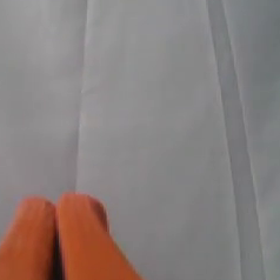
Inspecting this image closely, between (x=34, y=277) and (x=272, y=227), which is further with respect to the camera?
(x=272, y=227)

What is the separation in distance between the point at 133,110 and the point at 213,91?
9.9 cm

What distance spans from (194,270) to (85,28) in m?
0.322

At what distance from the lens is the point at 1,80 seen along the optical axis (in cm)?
68.3

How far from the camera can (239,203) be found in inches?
29.14

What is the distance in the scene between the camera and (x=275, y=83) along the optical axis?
2.383 feet

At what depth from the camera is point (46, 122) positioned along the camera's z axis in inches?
27.43

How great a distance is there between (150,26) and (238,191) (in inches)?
8.91

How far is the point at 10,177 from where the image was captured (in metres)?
0.700

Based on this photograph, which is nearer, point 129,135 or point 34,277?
point 34,277

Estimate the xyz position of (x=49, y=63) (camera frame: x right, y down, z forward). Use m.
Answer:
(-0.108, -0.092, 0.687)

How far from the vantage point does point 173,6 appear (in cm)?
69.7

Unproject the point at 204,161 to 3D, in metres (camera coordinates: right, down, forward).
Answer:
(0.076, 0.025, 0.728)

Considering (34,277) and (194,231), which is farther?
(194,231)

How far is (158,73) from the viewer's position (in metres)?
0.705

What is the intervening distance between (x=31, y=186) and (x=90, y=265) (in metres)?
0.629

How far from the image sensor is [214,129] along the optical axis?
724mm
